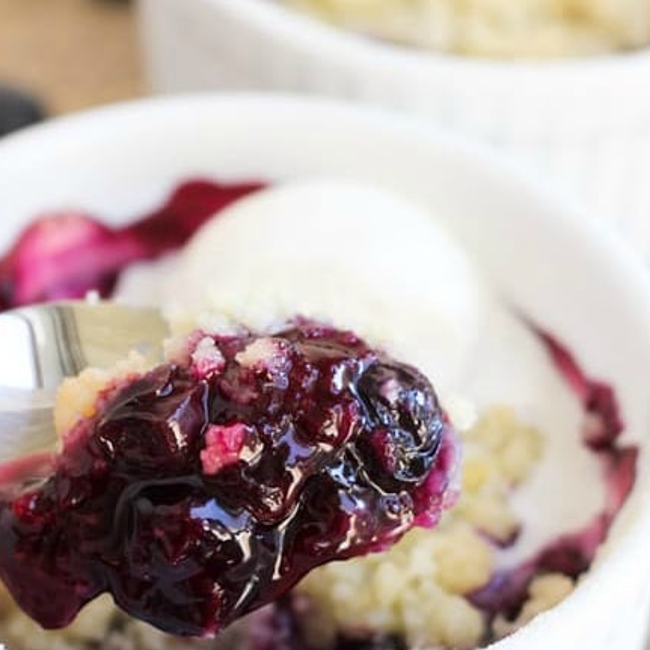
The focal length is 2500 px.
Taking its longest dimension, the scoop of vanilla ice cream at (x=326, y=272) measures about 0.040 meters.
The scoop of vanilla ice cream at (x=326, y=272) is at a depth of 0.279 meters.
